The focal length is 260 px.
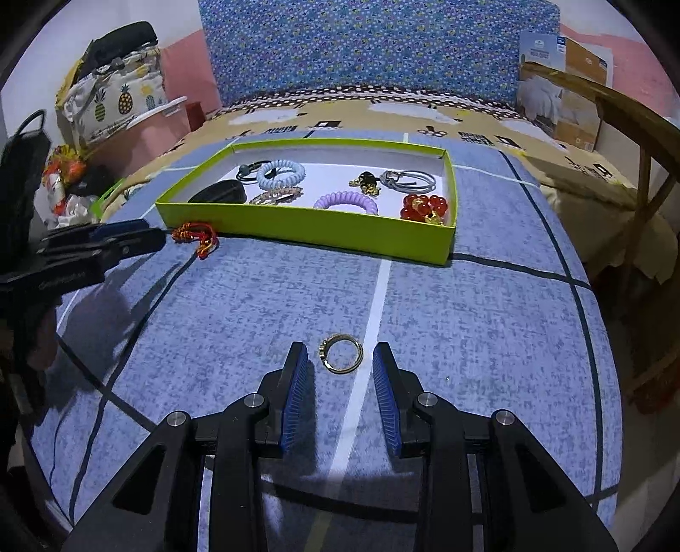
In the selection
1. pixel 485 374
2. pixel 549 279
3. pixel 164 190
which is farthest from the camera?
pixel 164 190

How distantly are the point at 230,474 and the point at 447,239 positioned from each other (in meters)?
0.16

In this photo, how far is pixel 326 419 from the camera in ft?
0.37

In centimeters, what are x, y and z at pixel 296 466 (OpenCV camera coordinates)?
(-1.9, 8.2, 9.7)

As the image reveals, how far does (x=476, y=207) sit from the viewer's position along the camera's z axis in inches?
8.43

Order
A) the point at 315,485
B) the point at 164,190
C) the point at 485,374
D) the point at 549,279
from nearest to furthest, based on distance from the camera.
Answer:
the point at 315,485
the point at 485,374
the point at 549,279
the point at 164,190

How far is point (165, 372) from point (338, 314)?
0.11m

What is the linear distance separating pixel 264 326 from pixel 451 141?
1.239 feet

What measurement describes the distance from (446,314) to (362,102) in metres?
1.06

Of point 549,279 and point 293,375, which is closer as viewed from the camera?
point 293,375

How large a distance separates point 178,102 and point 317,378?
4.473 feet

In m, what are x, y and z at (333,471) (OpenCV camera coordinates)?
(-0.002, 0.083, 0.095)

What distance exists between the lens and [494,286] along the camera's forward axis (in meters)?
0.15

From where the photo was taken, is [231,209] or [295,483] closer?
[295,483]

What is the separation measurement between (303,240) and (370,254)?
0.05m

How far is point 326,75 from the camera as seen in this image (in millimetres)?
1033

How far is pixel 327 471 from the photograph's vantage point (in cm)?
9.5

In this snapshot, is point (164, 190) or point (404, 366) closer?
point (404, 366)

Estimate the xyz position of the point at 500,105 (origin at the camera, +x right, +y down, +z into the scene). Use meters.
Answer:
(0.858, -0.946, 0.931)

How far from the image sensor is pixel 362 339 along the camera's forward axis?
0.458 ft

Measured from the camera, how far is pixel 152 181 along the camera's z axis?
1.138 ft

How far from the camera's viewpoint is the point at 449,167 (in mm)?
213

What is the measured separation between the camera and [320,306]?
0.16m
